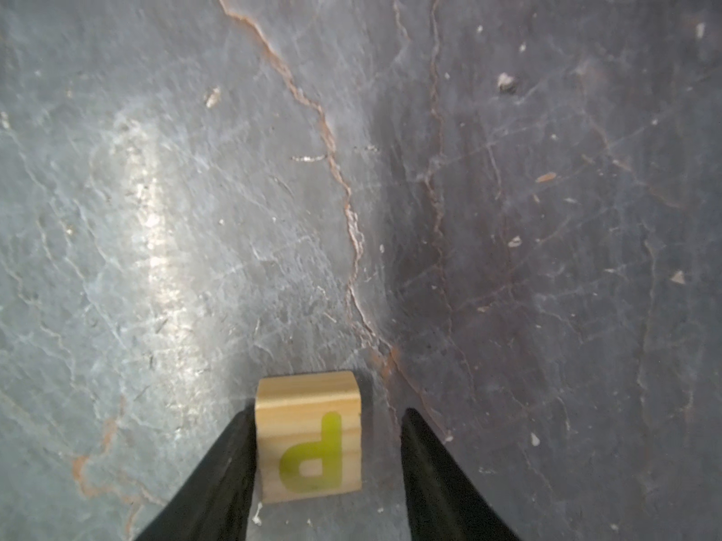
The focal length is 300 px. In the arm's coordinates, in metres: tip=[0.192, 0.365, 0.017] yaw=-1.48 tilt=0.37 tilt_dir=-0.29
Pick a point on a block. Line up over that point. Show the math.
Block: at (307, 408)
Spot straight below the gripper: (330, 435)
Gap right in the image ≈ -0.008 m
Gap up in the image ≈ 0.013 m
Image right, in the arm's axes = (cos(yaw), sin(yaw)) = (cos(-1.48), sin(-1.48)) = (0.091, -0.996)
Image up, in the arm's axes = (-sin(yaw), cos(yaw)) = (0.996, 0.091)
Move = gap right × image right + gap up × image up = -0.008 × (0.091, -0.996) + 0.013 × (0.996, 0.091) = (0.012, 0.009) m
Goal = tip + move = (0.192, 0.365) + (0.012, 0.009) = (0.204, 0.374) m
Length of the move = √(0.012² + 0.009²) = 0.015 m
Lined up before the move (within 0.02 m)? 0.015 < 0.02, so yes
